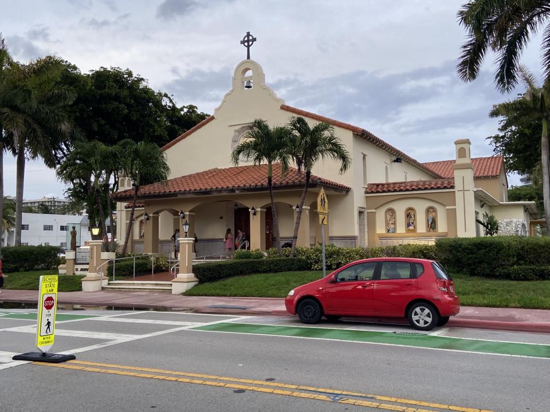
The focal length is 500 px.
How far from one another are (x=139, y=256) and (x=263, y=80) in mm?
11127

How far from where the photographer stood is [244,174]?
24781mm

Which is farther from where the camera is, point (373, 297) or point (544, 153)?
point (544, 153)

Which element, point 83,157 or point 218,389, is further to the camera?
point 83,157

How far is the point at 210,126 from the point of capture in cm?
2780

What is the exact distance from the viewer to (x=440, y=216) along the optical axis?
2334 cm

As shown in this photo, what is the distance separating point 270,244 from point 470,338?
55.6 ft

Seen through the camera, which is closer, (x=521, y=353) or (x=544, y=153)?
(x=521, y=353)

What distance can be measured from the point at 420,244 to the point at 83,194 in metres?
22.1

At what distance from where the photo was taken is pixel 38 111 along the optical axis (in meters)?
26.7

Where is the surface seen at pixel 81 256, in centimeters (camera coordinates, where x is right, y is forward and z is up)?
(-954, 2473, -250)

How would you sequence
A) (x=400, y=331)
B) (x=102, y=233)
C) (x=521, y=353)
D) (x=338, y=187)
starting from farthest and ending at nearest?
(x=102, y=233)
(x=338, y=187)
(x=400, y=331)
(x=521, y=353)

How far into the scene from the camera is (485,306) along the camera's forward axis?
1332 centimetres

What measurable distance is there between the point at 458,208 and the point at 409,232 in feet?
8.30

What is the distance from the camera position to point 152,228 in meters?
26.3

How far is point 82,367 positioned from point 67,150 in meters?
28.6

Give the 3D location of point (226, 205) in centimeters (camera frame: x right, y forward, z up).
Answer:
(-264, 2700, 2)

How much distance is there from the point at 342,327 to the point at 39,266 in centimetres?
2232

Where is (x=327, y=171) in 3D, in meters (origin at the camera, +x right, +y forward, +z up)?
(2.58, 24.69, 1.71)

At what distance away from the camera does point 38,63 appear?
27.4 metres

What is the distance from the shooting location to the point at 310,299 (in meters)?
11.3

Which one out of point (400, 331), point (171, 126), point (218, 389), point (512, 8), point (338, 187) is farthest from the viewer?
point (171, 126)

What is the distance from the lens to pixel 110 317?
1316 cm
